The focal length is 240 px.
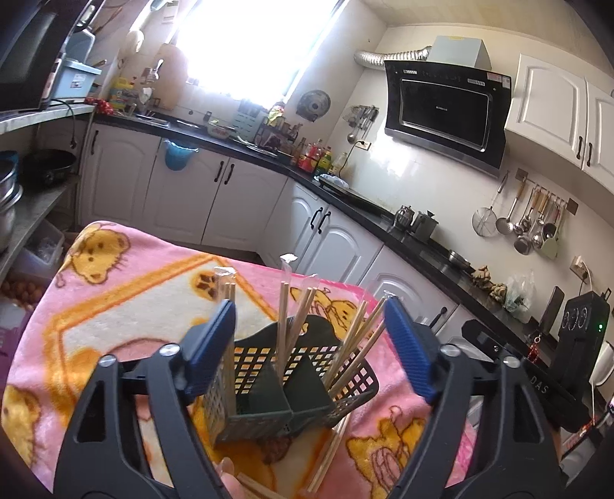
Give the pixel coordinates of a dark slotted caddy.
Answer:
(283, 380)

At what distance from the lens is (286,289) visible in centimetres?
20.1

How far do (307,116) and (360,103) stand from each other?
0.518 m

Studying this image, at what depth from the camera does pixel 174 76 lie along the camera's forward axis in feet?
3.737

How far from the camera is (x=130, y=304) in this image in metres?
0.289

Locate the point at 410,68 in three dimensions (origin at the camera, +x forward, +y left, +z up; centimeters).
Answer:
(107.7, -65.8, 111.1)

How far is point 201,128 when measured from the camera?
143.7 centimetres

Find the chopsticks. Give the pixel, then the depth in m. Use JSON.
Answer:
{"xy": [301, 319], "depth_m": 0.214}

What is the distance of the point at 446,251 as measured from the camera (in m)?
1.177

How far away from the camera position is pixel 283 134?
1.770m

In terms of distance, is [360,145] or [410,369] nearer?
[410,369]

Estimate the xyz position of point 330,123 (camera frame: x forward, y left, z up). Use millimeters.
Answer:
(1990, -227, 1126)

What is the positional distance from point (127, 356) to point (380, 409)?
0.401 m

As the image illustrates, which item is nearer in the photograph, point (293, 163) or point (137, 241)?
point (137, 241)

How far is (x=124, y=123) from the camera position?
31.23 inches

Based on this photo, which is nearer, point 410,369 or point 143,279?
point 410,369

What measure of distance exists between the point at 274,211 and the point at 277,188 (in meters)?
0.157

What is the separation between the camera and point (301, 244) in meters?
1.325

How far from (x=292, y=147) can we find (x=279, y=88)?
0.561 meters

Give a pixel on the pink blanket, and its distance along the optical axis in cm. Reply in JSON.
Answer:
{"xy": [115, 291], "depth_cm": 28.7}
